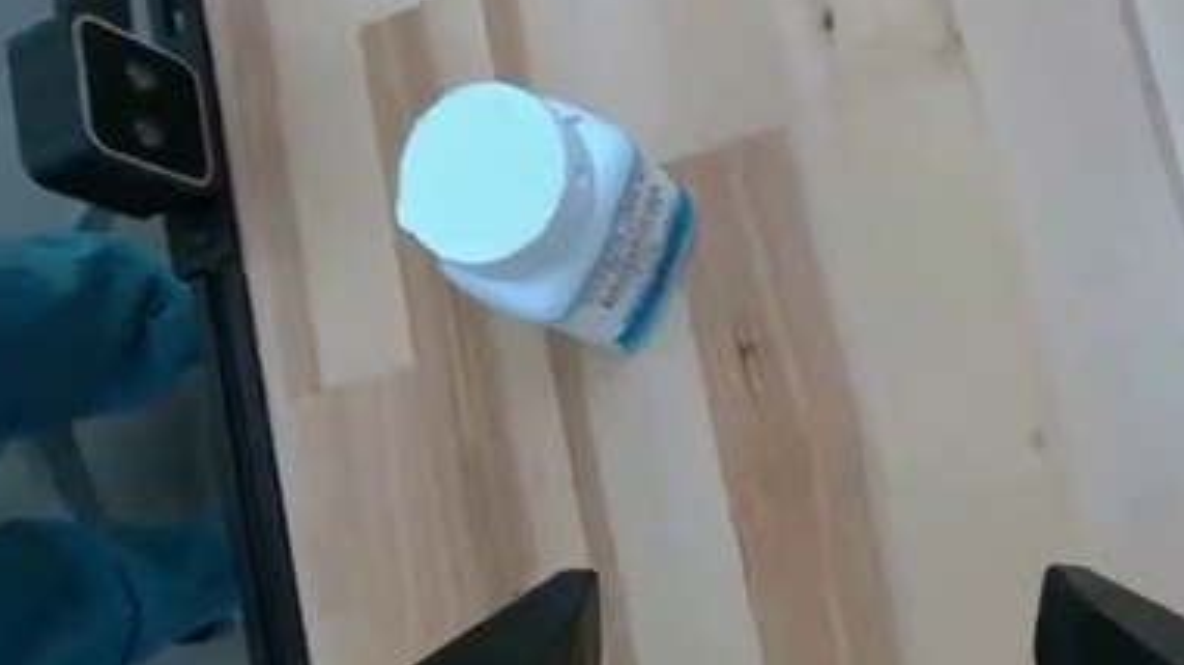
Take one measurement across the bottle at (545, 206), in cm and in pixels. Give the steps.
Real span ~ 4.7 cm
Edges: (497, 304), (591, 115)
Span in pixels = sqrt((591 - 497)**2 + (304 - 115)**2) = 211 px
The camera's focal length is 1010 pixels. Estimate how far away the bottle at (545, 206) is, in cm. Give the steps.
Distance = focal length * real span / span in pixels = 1010 * 4.7 / 211 = 22.5 cm
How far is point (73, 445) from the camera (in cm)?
121.8
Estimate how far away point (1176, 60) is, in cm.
25.7
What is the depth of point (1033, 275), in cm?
26.3
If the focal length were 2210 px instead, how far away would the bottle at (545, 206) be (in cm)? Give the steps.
Distance = focal length * real span / span in pixels = 2210 * 4.7 / 211 = 49.2 cm
